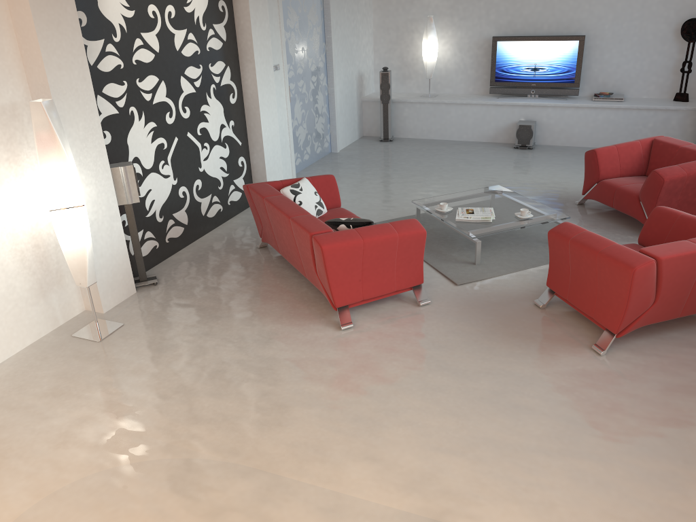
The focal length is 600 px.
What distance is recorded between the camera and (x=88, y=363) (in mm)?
4322

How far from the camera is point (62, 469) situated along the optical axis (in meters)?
3.36

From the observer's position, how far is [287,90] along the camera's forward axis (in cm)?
777

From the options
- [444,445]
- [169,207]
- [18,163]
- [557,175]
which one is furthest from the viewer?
[557,175]

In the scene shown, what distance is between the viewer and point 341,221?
475 cm

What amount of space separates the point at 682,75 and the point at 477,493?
7.94 metres

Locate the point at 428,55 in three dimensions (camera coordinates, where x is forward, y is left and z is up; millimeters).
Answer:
(9705, -1297, 3311)

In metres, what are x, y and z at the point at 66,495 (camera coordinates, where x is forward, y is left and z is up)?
(3.18, 1.48, -1.24)

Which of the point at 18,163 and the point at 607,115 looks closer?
the point at 18,163

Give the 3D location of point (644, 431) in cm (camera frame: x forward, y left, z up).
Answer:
(344, -170, -97)

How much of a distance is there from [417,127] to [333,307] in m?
6.12

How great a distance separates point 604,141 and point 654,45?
1.51m

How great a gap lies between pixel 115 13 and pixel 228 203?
2.40 m

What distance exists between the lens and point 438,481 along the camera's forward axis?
316 cm

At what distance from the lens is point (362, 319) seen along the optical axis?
473 cm

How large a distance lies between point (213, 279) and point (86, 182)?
1.39 metres

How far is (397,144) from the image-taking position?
982cm

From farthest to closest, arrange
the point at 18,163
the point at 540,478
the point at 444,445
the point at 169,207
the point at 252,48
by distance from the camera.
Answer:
the point at 252,48 → the point at 169,207 → the point at 18,163 → the point at 444,445 → the point at 540,478

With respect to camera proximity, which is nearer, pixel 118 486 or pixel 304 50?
pixel 118 486

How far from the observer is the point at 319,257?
4.44 metres

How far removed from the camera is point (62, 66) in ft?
14.2

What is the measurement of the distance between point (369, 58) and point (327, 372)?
296 inches

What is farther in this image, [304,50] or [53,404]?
[304,50]
